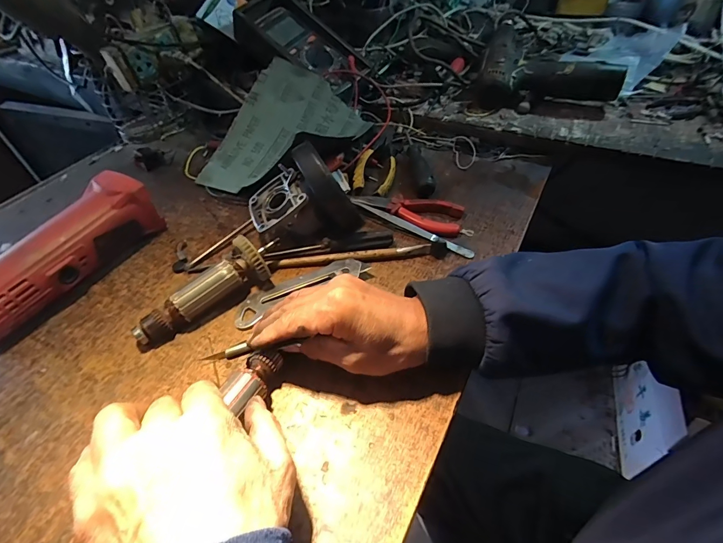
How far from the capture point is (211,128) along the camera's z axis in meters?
0.598

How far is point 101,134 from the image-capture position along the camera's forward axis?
0.809 metres

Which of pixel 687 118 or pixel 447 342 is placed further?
pixel 687 118

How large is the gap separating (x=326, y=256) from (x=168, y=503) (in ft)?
0.855

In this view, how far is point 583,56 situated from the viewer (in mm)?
637

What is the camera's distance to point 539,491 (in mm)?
475

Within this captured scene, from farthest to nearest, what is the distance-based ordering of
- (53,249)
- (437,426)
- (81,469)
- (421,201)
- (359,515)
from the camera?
(421,201), (53,249), (437,426), (359,515), (81,469)

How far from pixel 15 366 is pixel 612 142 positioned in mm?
706

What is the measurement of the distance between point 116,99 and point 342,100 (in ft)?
1.283

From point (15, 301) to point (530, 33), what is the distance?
3.059 ft

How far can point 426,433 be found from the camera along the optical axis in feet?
0.934

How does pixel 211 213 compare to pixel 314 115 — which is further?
pixel 314 115

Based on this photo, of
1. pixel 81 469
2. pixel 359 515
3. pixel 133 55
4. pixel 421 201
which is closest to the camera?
pixel 81 469

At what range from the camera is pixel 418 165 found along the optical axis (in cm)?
48.0

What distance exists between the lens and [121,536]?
0.174 meters

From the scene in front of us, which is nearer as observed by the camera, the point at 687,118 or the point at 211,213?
the point at 211,213

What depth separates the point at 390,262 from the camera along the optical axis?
15.96 inches

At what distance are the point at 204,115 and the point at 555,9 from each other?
0.771 m

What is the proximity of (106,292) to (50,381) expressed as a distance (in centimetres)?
9.8

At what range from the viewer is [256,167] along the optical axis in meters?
0.510

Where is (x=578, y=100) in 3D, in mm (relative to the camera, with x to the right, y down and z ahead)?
(326, -257, 564)

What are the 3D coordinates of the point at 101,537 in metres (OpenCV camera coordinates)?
(-0.122, 0.125, 0.177)

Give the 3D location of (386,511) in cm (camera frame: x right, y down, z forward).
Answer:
(1.7, 16.0, 25.1)
